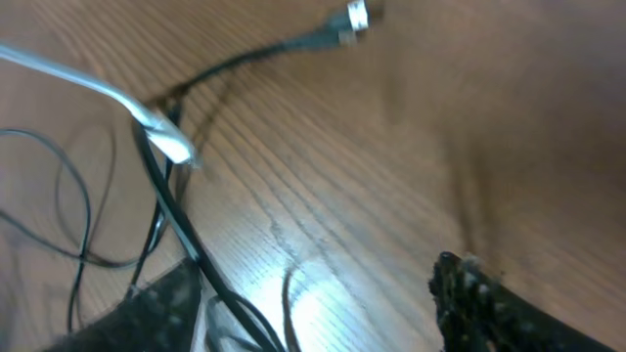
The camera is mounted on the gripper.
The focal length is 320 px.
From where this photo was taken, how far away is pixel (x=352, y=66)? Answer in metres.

It's about 0.233 metres away.

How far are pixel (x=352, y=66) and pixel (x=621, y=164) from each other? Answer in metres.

Straight line: 0.168 metres.

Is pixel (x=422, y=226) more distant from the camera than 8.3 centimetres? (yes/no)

Yes.

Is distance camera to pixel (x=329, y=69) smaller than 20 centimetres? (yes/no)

No.

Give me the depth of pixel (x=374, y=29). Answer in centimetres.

About 22.9 centimetres.

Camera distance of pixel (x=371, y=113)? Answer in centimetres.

Pixel (x=371, y=113) sits about 22.4 centimetres away.

